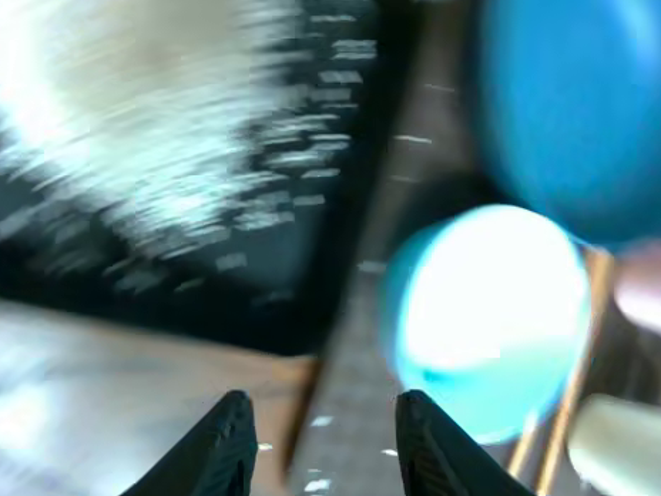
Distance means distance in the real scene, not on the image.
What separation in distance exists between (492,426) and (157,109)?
229mm

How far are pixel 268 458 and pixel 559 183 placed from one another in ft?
0.802

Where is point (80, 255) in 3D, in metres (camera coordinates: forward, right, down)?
(0.190, -0.104, 0.003)

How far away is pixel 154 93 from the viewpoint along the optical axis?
0.642ft

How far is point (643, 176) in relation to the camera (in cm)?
31.3

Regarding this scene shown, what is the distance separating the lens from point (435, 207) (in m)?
0.268

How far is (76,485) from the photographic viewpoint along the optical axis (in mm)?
202

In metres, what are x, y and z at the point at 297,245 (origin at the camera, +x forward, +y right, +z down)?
(0.233, -0.017, -0.001)

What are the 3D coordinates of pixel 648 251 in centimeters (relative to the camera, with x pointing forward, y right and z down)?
(33.6, 23.0, 0.3)

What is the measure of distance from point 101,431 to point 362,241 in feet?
0.507

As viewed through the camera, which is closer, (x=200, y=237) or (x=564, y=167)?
(x=200, y=237)

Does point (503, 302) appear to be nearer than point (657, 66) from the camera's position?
Yes

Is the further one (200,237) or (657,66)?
(657,66)

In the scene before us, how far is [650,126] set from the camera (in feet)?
1.048

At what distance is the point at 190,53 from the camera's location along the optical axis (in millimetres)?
201

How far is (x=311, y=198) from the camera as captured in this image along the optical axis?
0.234m

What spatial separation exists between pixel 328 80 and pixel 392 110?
40mm

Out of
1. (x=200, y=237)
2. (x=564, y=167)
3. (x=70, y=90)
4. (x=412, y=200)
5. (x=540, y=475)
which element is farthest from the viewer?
(x=540, y=475)

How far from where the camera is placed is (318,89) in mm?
230

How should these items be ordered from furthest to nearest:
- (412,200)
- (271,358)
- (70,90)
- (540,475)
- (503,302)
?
1. (540,475)
2. (503,302)
3. (412,200)
4. (271,358)
5. (70,90)

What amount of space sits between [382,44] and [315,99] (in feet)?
0.163

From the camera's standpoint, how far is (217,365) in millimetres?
225

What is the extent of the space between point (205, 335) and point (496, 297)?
17.4 cm
